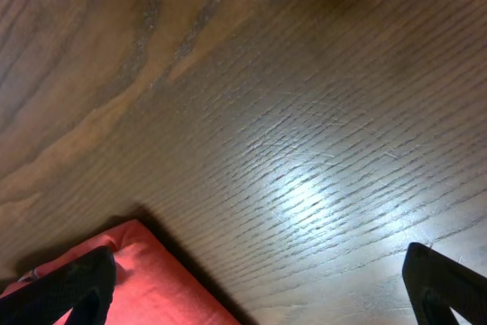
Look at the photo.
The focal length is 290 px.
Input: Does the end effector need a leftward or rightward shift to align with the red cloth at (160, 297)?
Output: left
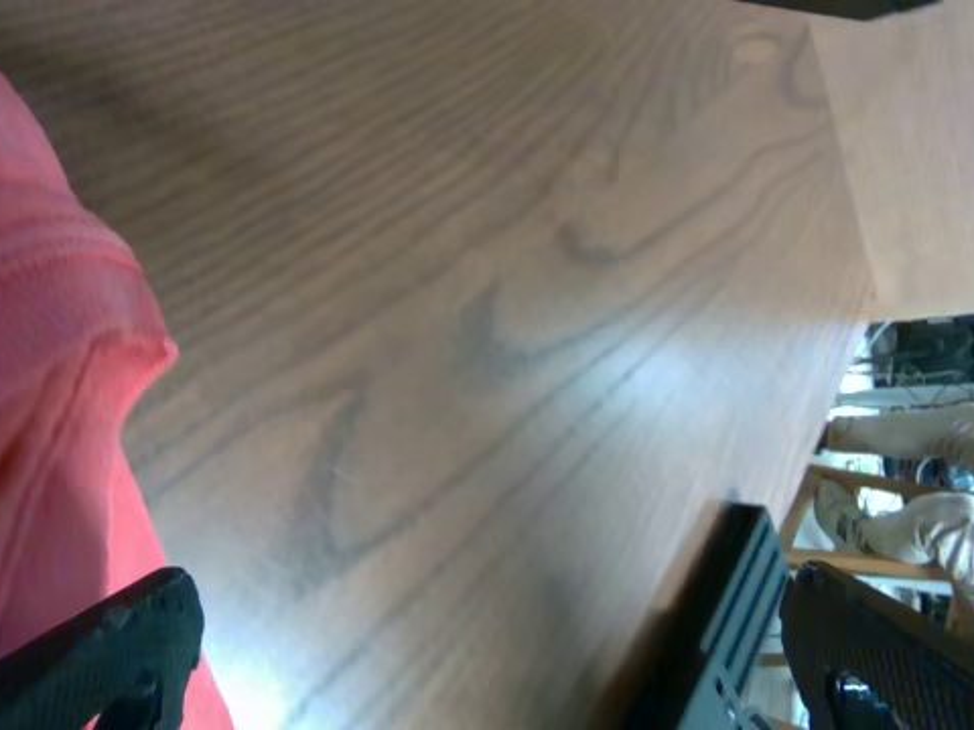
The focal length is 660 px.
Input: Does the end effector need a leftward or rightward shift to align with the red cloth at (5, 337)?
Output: left
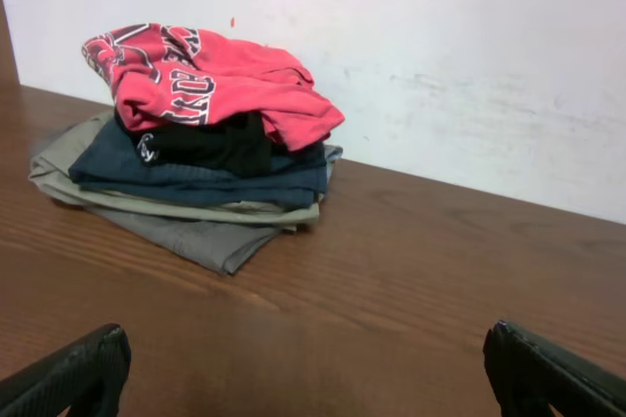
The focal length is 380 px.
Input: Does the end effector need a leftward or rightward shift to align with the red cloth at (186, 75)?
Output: left
